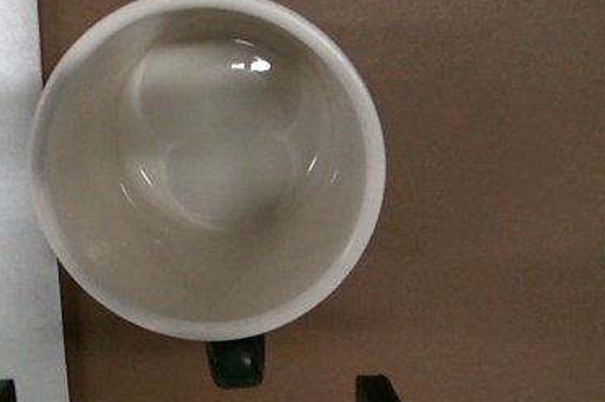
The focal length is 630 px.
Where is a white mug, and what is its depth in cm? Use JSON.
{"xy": [206, 166], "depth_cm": 25.2}
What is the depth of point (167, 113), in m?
0.249
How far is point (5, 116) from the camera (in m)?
0.254
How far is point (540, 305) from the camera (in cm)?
25.4
